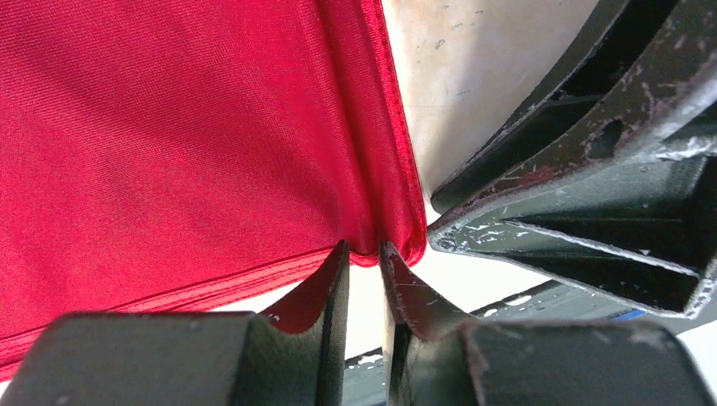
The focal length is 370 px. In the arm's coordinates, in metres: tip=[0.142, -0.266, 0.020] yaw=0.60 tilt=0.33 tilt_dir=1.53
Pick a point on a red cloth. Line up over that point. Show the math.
Red cloth: pixel (205, 145)
Spot straight below the gripper: (361, 240)
Gap right in the picture ≈ -0.053 m
Gap up in the picture ≈ 0.047 m
Picture right, in the arm's axes = (cos(yaw), sin(yaw)) = (cos(0.60), sin(0.60)) = (0.825, 0.565)
Picture up, in the arm's axes = (-sin(yaw), cos(yaw)) = (-0.565, 0.825)
Move = gap right × picture right + gap up × picture up = -0.053 × (0.825, 0.565) + 0.047 × (-0.565, 0.825) = (-0.070, 0.009) m
Goal = tip + move = (0.142, -0.266) + (-0.070, 0.009) = (0.072, -0.257) m
Distance to move = √((-0.070)² + 0.009²) = 0.071 m
Lined up before the move (within 0.02 m)? 0.071 ≥ 0.02, so no
